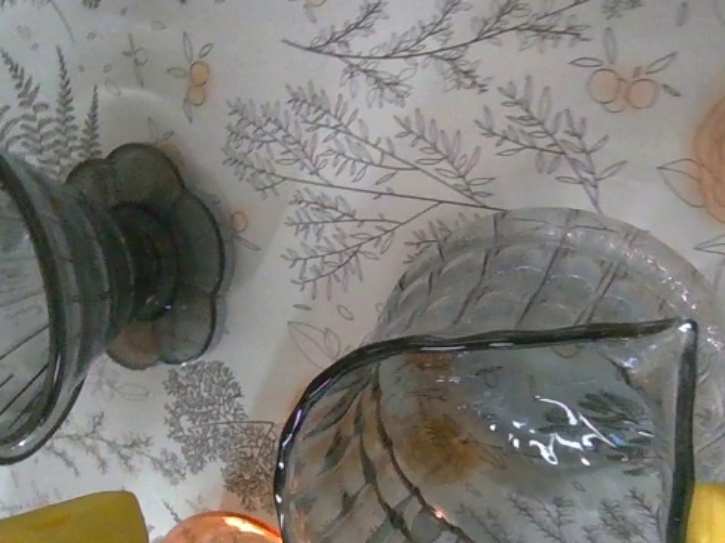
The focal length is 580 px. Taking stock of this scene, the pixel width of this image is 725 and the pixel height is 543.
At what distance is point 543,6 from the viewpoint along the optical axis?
0.550ft

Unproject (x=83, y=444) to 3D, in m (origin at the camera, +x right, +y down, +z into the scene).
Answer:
(-0.145, 0.090, 0.307)

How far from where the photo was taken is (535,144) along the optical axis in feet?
0.572

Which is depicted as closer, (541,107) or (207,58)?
(541,107)

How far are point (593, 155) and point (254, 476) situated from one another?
0.621 ft

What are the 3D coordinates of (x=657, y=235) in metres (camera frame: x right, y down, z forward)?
(0.085, -0.011, 0.161)

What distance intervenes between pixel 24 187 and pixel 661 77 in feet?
0.581

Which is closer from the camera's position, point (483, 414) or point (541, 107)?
point (541, 107)

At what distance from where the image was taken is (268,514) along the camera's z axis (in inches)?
9.93

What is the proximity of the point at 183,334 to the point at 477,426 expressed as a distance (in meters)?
0.125

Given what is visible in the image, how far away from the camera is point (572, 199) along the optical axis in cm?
17.1

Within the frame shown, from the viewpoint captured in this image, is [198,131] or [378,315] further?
[198,131]

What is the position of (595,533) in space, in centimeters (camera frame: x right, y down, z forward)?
(7.7, 8.7, 18.3)

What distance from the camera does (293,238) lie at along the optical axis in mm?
223

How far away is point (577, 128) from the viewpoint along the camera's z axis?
16.8cm

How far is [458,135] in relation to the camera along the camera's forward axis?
186 mm

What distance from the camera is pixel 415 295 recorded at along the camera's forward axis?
0.641ft

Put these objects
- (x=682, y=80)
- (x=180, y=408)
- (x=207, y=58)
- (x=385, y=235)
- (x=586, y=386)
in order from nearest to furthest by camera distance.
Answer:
1. (x=682, y=80)
2. (x=586, y=386)
3. (x=385, y=235)
4. (x=207, y=58)
5. (x=180, y=408)

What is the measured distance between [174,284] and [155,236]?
0.80 inches

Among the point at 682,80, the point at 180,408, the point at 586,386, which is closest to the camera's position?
the point at 682,80

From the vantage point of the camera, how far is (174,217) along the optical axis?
236mm

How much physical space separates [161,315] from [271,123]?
9.2 cm

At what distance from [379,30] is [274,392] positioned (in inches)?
5.63
